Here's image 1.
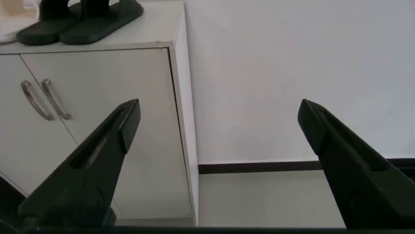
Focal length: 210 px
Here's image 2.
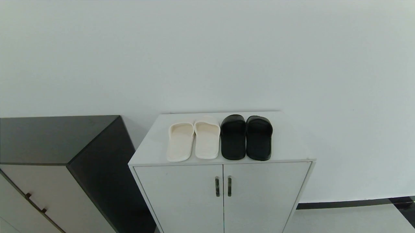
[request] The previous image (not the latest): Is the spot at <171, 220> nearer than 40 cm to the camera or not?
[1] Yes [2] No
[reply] 2
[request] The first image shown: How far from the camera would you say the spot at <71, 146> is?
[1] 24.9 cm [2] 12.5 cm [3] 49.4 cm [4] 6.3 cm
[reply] 3
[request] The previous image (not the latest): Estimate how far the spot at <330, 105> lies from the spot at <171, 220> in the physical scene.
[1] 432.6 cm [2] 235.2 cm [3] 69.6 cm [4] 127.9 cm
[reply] 3
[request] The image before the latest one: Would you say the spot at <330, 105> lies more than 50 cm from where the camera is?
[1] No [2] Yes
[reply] 2
